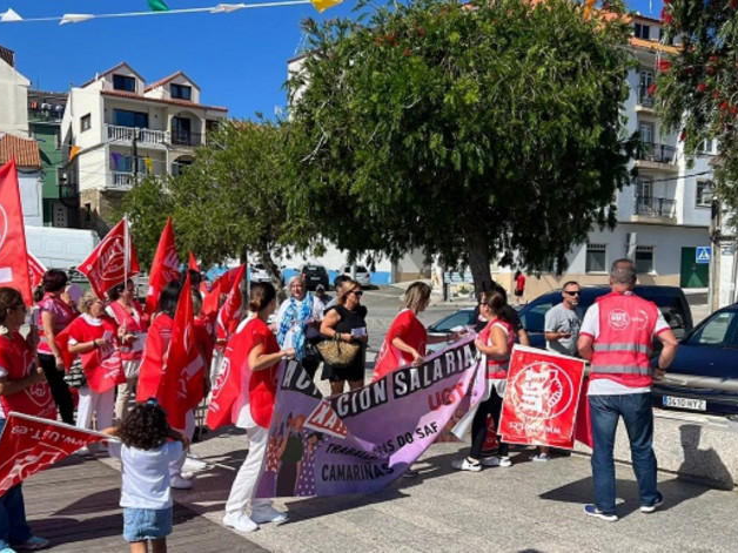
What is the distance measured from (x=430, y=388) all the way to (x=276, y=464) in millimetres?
1877

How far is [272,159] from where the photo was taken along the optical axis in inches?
628

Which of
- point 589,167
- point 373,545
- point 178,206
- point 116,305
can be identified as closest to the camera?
point 373,545

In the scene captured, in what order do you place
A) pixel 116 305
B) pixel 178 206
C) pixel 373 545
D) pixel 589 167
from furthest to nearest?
pixel 178 206, pixel 589 167, pixel 116 305, pixel 373 545

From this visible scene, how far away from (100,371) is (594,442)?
454 centimetres

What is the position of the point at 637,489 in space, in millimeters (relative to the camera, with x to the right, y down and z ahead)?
(2234, 1769, 7143)

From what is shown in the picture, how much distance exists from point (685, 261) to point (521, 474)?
44713mm

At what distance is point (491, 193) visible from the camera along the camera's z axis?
37.1 ft

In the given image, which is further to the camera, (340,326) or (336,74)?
(336,74)

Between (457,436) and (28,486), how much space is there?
3741mm

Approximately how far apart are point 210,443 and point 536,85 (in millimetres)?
5833

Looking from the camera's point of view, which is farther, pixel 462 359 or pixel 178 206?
pixel 178 206

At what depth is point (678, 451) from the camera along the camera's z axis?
7348 mm

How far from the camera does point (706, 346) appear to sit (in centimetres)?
1013

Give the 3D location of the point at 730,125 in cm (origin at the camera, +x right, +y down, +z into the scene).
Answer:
(315, -132, 745)

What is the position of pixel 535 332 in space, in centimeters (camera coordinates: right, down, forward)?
(241, 82, 1251)

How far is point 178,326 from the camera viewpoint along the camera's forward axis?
6392 millimetres

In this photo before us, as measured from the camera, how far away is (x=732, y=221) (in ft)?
75.5

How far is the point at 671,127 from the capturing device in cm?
791

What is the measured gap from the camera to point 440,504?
22.1 feet

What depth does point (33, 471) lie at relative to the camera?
17.0ft

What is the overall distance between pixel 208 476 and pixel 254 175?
1107 centimetres

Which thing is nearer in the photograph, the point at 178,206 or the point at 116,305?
the point at 116,305
